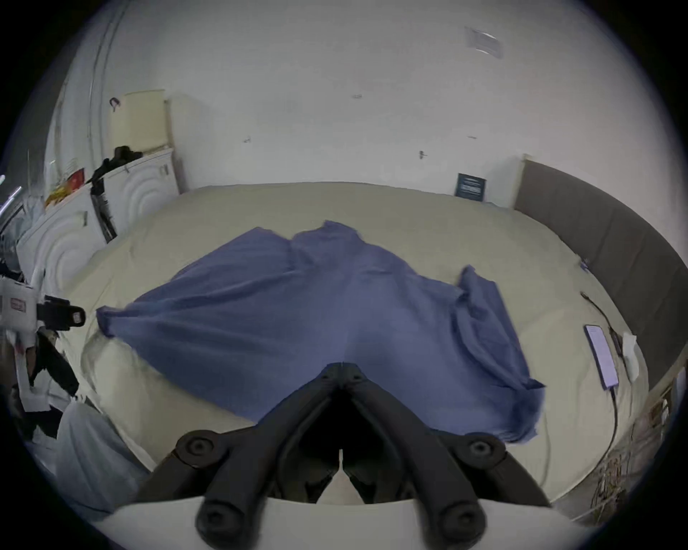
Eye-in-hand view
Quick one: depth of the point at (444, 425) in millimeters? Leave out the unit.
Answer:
161
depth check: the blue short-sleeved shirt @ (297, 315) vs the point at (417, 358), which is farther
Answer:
blue short-sleeved shirt @ (297, 315)
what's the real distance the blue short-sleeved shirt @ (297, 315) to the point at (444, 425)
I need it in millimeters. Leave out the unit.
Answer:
234
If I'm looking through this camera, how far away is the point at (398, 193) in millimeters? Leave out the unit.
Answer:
818
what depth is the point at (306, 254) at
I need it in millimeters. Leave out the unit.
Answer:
385
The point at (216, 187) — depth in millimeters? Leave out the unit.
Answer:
1036
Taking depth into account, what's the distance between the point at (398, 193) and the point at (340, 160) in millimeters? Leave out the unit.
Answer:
391
